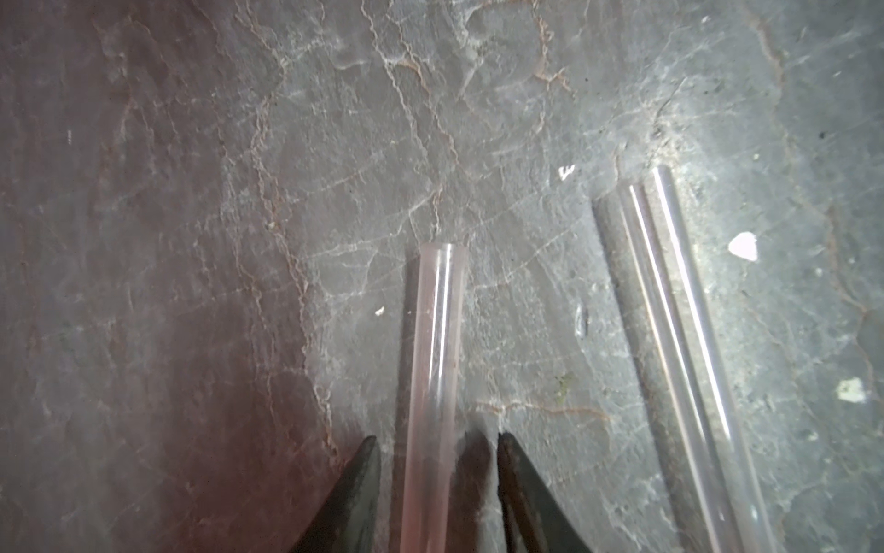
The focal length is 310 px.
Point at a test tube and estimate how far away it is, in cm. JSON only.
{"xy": [443, 258], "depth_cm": 11.2}
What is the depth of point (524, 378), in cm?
10.6
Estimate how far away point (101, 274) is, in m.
0.133
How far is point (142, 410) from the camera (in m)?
0.126
